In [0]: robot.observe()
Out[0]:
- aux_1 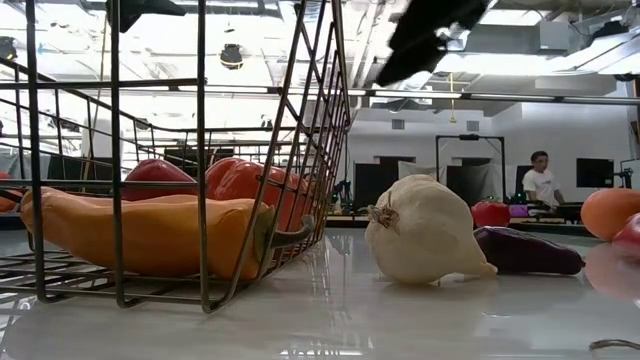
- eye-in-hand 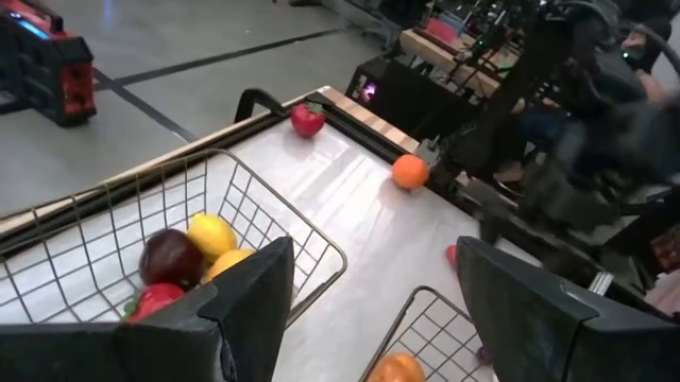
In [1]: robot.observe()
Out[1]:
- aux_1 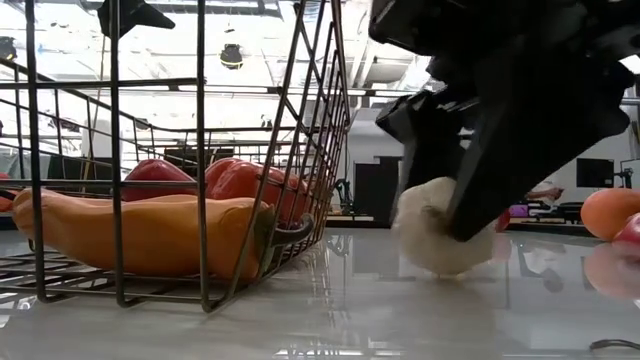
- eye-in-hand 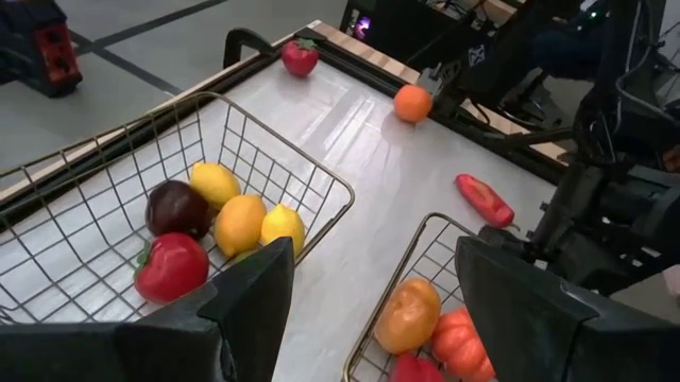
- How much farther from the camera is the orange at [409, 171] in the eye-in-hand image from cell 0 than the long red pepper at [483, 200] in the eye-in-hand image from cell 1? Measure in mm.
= 131
